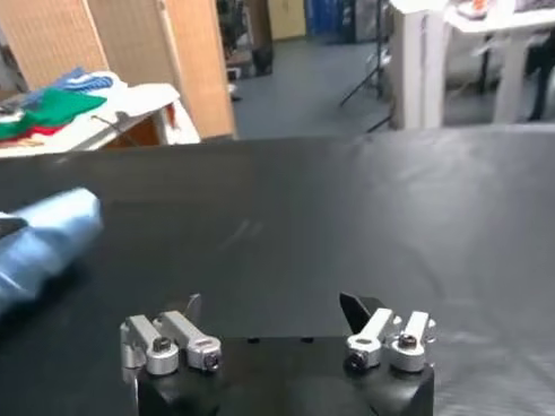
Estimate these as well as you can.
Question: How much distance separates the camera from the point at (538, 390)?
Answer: 9.5 in.

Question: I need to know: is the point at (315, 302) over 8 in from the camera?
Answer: Yes.

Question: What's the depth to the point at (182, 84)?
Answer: 98.1 in.

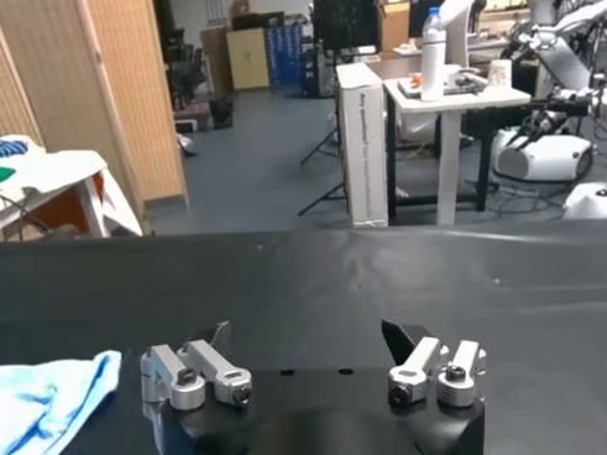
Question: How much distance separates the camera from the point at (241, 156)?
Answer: 150.8 in.

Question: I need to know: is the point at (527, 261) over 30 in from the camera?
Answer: No.

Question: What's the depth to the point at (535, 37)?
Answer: 87.6 in.

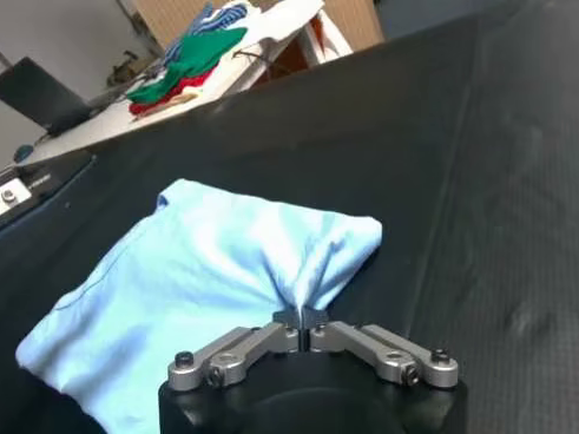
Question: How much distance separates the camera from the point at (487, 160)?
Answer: 10.5 in.

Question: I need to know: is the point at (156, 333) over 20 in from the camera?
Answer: No.

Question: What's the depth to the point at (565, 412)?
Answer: 5.8 in.

